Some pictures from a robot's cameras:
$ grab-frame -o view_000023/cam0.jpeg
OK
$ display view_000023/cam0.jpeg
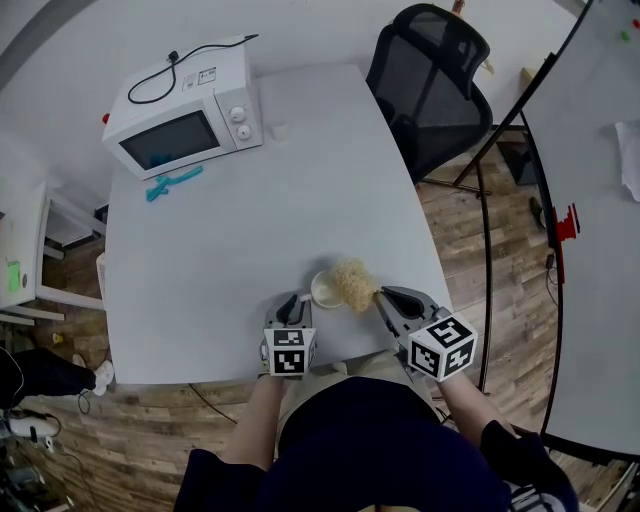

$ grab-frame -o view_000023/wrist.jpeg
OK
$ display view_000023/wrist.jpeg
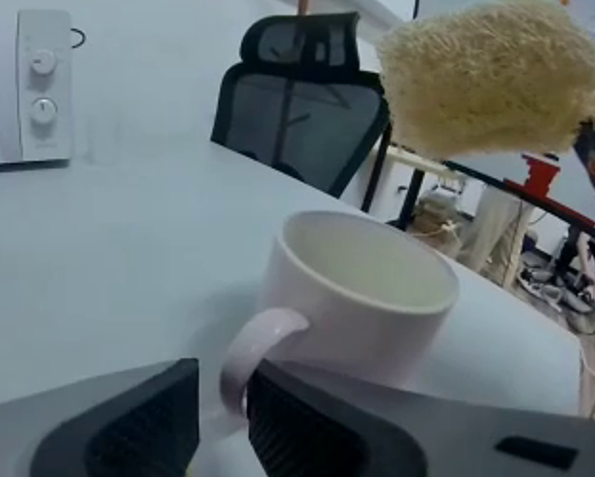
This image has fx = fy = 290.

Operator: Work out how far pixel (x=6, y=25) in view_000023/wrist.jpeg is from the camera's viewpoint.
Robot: 206 millimeters
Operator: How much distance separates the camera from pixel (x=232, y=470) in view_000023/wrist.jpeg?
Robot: 112 millimeters
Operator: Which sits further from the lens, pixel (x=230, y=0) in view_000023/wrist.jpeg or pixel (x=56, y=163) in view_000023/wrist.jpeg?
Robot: pixel (x=230, y=0) in view_000023/wrist.jpeg
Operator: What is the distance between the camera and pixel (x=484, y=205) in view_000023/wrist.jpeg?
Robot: 1399 millimeters
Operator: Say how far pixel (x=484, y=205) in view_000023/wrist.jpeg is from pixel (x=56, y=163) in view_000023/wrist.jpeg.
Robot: 1704 millimeters
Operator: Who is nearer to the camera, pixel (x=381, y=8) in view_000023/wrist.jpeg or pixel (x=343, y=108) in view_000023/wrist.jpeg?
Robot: pixel (x=343, y=108) in view_000023/wrist.jpeg
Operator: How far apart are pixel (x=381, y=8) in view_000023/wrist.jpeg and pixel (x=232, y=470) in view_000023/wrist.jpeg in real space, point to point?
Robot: 1681 millimeters
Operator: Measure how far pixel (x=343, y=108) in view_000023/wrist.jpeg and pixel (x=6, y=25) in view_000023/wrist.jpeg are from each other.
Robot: 651 millimeters
